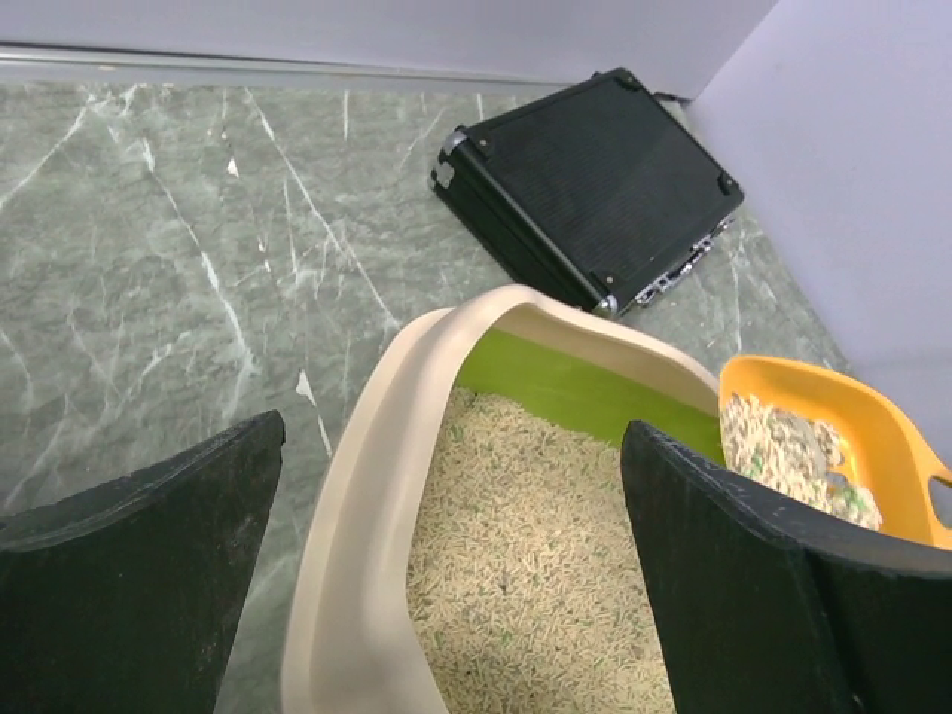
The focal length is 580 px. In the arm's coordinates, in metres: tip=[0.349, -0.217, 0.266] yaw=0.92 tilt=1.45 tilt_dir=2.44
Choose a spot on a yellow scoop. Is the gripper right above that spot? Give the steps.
Yellow scoop: at (890, 460)
Spot straight below the gripper: (339, 551)
Error right in the image ≈ 0.220 m
Error up in the image ≈ 0.037 m
Image right, in the arm's axes = (cos(yaw), sin(yaw)) = (cos(0.92), sin(0.92)) = (0.606, 0.796)
Image up, in the arm's axes = (-sin(yaw), cos(yaw)) = (-0.796, 0.606)
Move = error right × image right + error up × image up = 0.220 × (0.606, 0.796) + 0.037 × (-0.796, 0.606) = (0.104, 0.198) m
New position = tip + move = (0.349, -0.217) + (0.104, 0.198) = (0.453, -0.019) m
Length of the move = √(0.104² + 0.198²) = 0.224 m
Lined up (within 0.02 m)? 0.224 ≥ 0.02, so no
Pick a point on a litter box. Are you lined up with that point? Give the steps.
Litter box: at (580, 371)
Spot straight below the gripper: (339, 551)
Error right in the image ≈ 0.149 m
Error up in the image ≈ 0.139 m
Image right, in the arm's axes = (cos(yaw), sin(yaw)) = (cos(0.92), sin(0.92)) = (0.606, 0.796)
Image up, in the arm's axes = (-sin(yaw), cos(yaw)) = (-0.796, 0.606)
Move = error right × image right + error up × image up = 0.149 × (0.606, 0.796) + 0.139 × (-0.796, 0.606) = (-0.020, 0.203) m
New position = tip + move = (0.349, -0.217) + (-0.020, 0.203) = (0.329, -0.014) m
Length of the move = √((-0.020)² + 0.203²) = 0.204 m
Lined up (within 0.02 m)? 0.204 ≥ 0.02, so no
